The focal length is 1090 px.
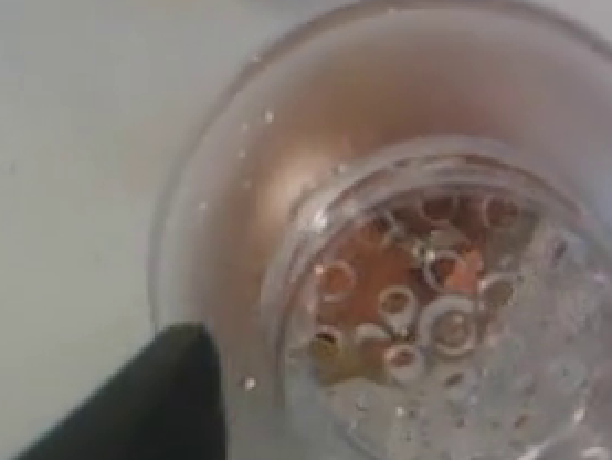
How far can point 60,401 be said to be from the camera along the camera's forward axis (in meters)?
0.327

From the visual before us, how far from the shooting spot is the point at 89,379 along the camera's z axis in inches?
12.88

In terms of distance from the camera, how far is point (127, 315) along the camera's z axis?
32.7cm

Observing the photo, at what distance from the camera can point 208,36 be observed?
32.1 centimetres

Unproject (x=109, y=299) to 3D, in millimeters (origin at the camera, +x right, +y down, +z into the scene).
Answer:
(-56, 20, 326)

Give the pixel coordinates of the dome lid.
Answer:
(449,266)

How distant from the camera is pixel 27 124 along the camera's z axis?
32.0 centimetres

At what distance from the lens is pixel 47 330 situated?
325mm

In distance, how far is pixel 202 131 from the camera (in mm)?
323

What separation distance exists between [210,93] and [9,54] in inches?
2.20

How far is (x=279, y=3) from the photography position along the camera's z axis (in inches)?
12.68

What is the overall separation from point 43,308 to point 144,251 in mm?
32

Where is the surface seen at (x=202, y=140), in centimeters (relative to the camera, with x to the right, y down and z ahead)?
(-3.0, -2.6, 32.3)
